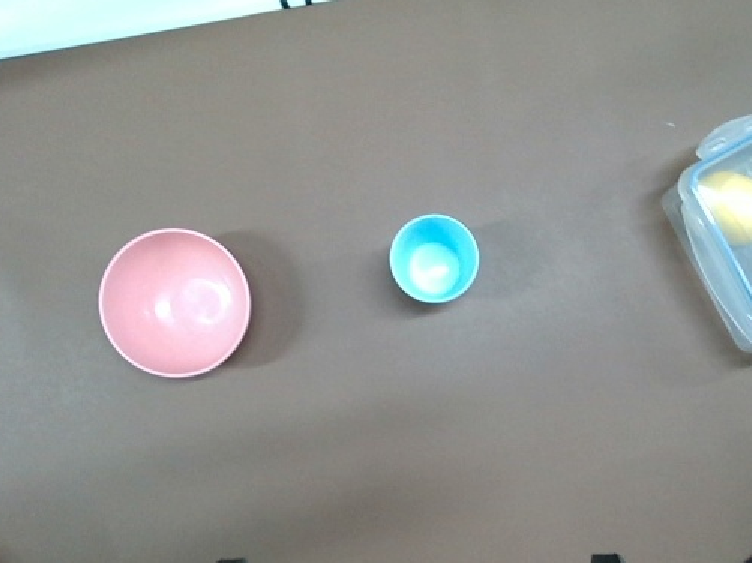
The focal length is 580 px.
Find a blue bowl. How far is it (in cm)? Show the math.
Location: (433, 251)
Edges: (391, 258), (478, 258)
Size in pixels = 478 - 391 = 87 px
Actual size ~ 8.2 cm
Depth = focal length * actual size / size in pixels = 580 * 8.2 / 87 = 54.7 cm
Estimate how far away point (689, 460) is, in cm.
59.9
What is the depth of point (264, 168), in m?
0.57
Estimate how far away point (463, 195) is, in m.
0.58
